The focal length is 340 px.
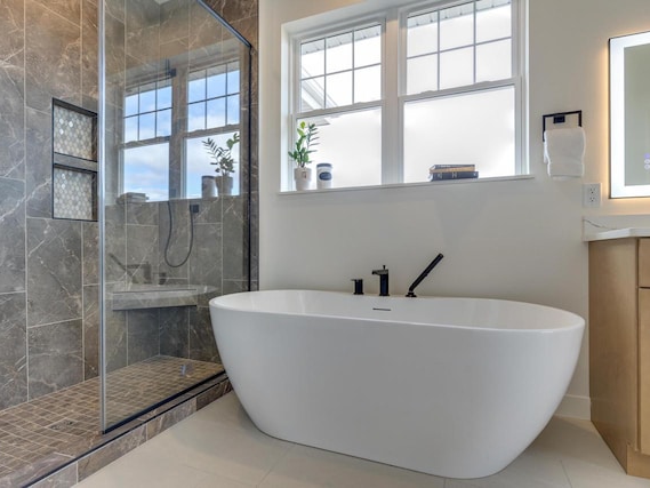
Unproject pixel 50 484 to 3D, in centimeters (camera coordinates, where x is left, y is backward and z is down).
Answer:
(94, -118, 82)

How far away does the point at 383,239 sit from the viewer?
2133 millimetres

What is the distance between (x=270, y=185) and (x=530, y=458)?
2.08 meters

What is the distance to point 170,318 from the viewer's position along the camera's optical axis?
91.4 inches

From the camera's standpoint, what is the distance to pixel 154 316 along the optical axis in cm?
229

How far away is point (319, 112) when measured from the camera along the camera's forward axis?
249 cm

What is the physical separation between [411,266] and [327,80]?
1.50m

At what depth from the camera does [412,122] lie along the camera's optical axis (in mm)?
2259

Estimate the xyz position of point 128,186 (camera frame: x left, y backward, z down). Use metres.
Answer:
(1.15, -2.02, -0.34)

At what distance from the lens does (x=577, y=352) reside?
3.94 ft

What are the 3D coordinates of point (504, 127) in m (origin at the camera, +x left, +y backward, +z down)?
(-1.07, -2.06, -0.70)

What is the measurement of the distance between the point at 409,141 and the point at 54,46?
89.0 inches

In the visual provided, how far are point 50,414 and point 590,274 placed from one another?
9.19ft

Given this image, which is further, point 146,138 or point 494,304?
point 146,138

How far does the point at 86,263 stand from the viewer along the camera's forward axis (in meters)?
2.25

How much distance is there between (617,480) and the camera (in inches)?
50.1

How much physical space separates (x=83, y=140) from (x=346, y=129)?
177cm

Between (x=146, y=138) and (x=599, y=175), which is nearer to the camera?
(x=599, y=175)

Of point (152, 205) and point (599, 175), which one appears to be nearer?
point (599, 175)

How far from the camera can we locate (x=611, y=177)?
1695 mm

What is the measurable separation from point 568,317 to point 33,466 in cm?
202
